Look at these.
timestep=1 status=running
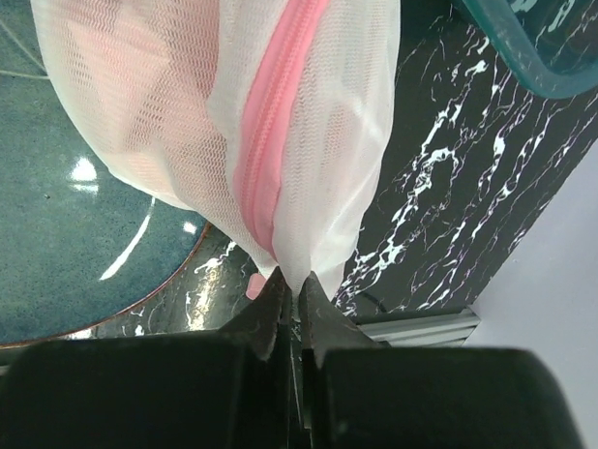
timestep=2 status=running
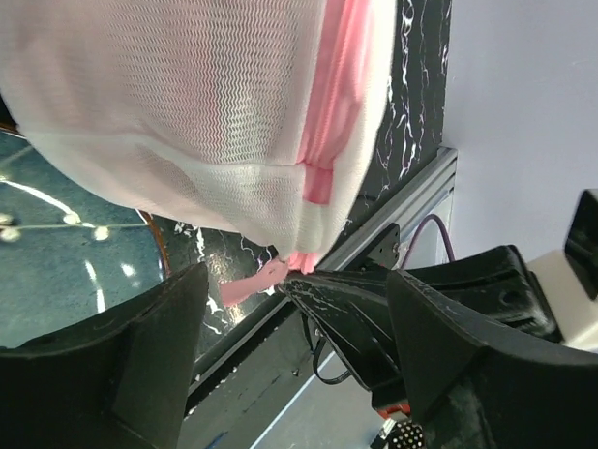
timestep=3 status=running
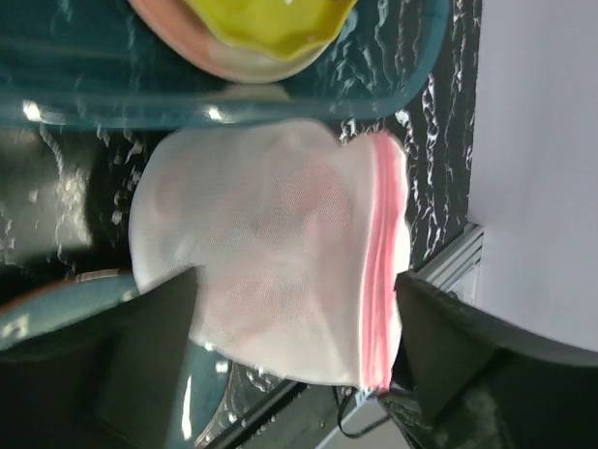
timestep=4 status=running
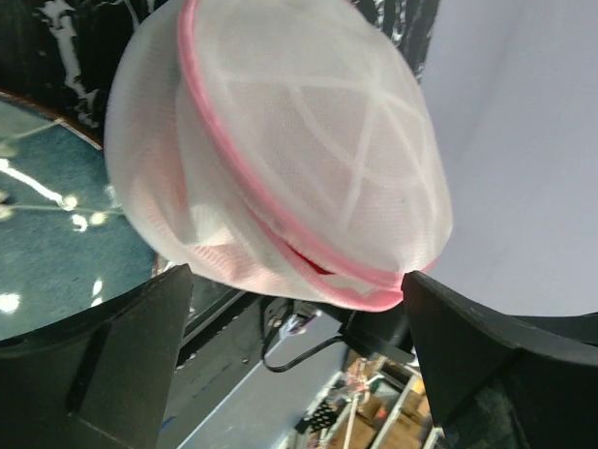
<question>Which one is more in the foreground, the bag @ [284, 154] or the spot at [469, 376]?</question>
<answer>spot at [469, 376]</answer>
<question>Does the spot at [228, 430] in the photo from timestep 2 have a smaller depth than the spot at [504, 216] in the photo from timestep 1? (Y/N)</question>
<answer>Y</answer>
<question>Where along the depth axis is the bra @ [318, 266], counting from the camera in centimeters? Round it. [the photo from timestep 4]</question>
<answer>14</answer>
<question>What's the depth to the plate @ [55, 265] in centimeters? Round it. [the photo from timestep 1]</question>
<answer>23</answer>
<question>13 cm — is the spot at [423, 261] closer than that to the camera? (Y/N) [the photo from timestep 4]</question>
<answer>N</answer>
